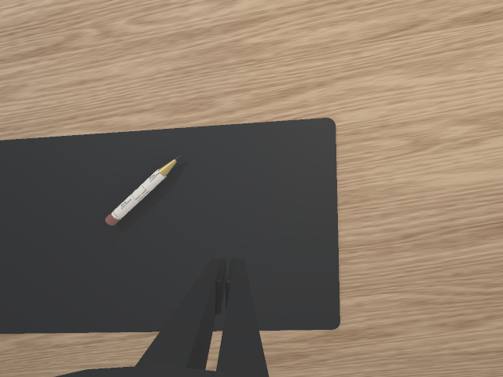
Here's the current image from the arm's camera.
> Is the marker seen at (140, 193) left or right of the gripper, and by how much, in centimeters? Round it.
13 cm to the left.
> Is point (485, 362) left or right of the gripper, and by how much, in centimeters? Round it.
33 cm to the right.
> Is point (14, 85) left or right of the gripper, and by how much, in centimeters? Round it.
30 cm to the left.
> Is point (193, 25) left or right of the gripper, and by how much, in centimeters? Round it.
6 cm to the left.
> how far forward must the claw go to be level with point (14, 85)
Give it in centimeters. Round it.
Around 21 cm.
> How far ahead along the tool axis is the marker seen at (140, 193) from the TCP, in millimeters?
Around 179 mm.
